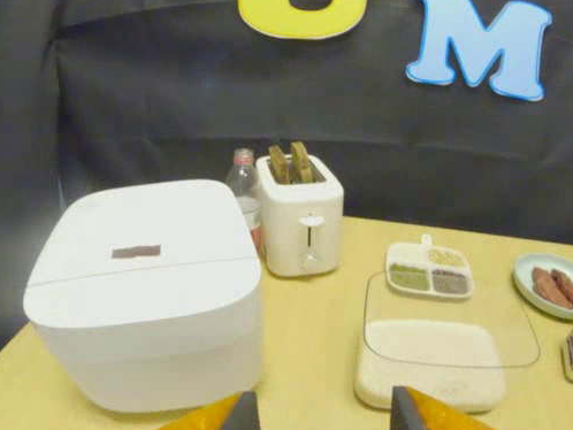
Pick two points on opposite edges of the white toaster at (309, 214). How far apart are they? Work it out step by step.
Physical span ~ 13.4 cm
Opposite edges: (262, 218), (341, 213)
Span in the image = sqrt((341 - 262)**2 + (218 - 213)**2) = 79 px
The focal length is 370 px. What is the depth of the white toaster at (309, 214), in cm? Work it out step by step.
Distance from the camera = focal length * physical span / span in the image = 370 * 13.4 / 79 = 62.8 cm
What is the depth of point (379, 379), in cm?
41.9
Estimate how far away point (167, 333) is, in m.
0.313
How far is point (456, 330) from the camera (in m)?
0.541
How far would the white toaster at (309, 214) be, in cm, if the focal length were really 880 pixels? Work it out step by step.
Distance from the camera = focal length * physical span / span in the image = 880 * 13.4 / 79 = 149.3 cm
